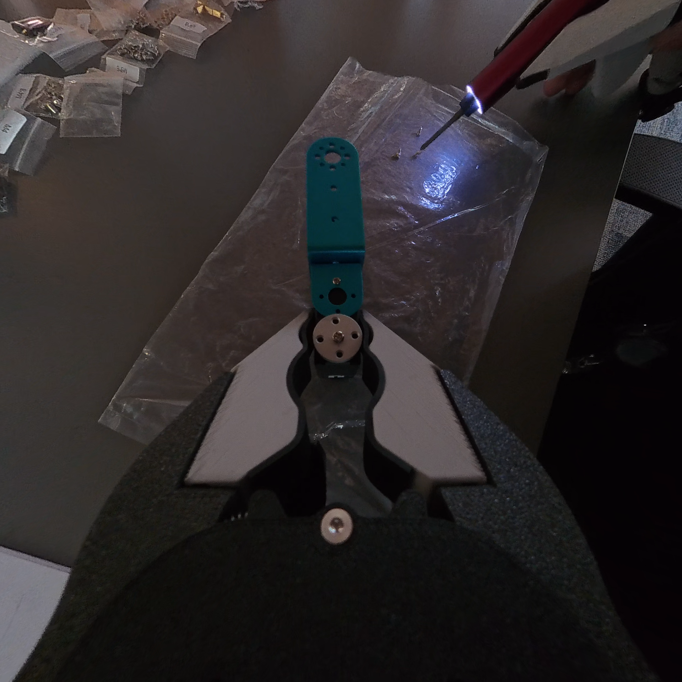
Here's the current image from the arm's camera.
From the look of it, the teal U-shaped bracket seen at [334, 206] is 12.8 centimeters from the camera.
From the look of it, the red screwdriver seen at [517, 59] is 16.3 centimeters from the camera.
From the look of it, the plastic sheet seen at [443, 276] is 18.3 centimeters from the camera.
From the look of it, the silver disc seen at [337, 336] is 11.7 centimeters from the camera.
From the look of it, point [490, 345] is 17.2 centimeters from the camera.
From the look of it, the loose screws seen at [396, 154] are 20.8 centimeters from the camera.
